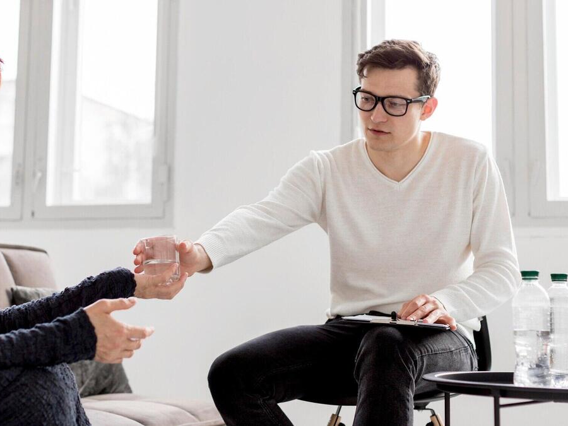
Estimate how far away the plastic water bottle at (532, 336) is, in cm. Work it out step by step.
Opposite edges: (530, 270), (532, 387)
Actual size ≈ 28.2 cm
Size in the image = sqrt((532 - 530)^2 + (387 - 270)^2) = 117 px
Focal length ≈ 780 px
Depth = focal length * actual size / size in the image = 780 * 28.2 / 117 = 188.0 cm
